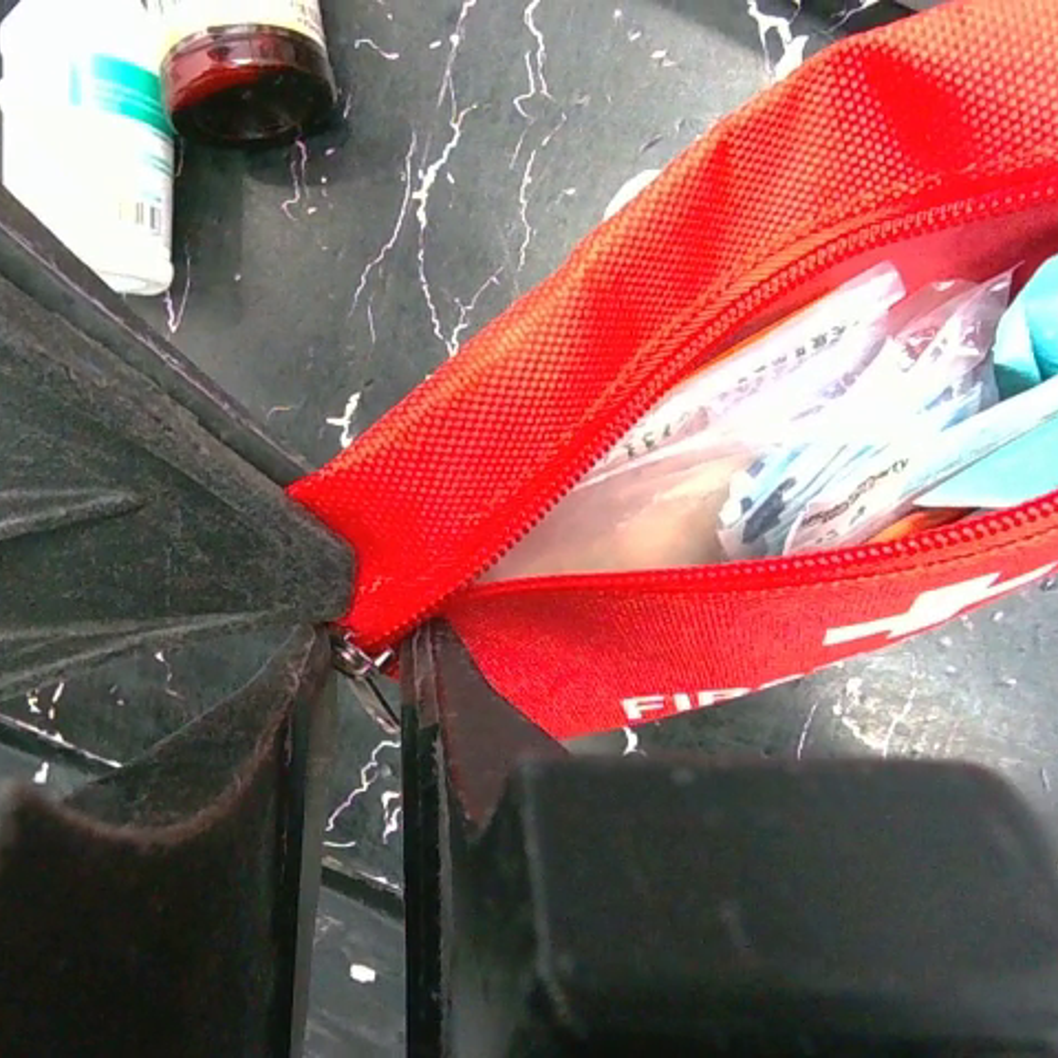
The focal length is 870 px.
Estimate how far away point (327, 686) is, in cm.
12.1
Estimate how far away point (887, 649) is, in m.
0.216
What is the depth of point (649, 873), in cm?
3.1
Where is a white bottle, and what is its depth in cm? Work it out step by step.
Pixel: (87, 142)
Endpoints: (2, 150), (174, 144)
Size in the image = √((174 − 2)² + (150 − 144)²) = 172 px
Actual size ≈ 4.4 cm
Depth = focal length × actual size ÷ size in the image = 870 × 4.4 ÷ 172 = 22.3 cm
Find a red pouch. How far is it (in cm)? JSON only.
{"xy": [948, 144], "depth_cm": 11.6}
